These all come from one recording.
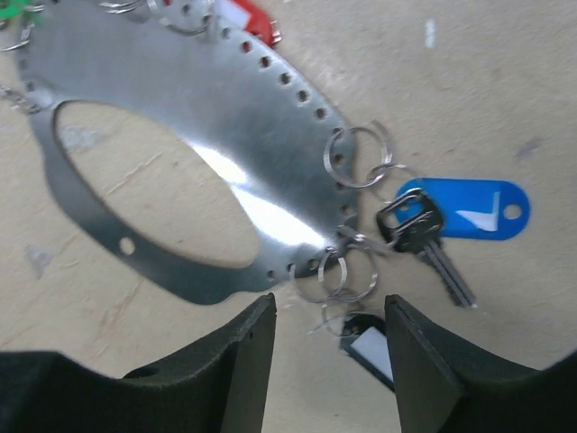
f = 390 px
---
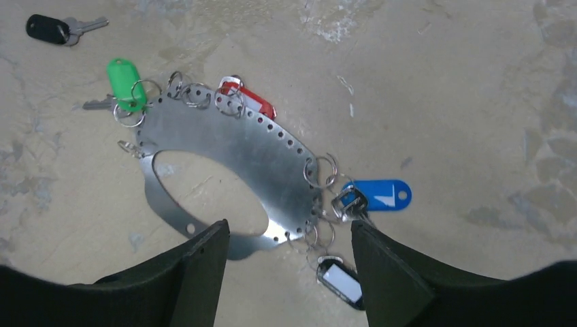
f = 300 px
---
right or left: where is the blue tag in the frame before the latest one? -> right
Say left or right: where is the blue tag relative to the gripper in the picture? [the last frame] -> right
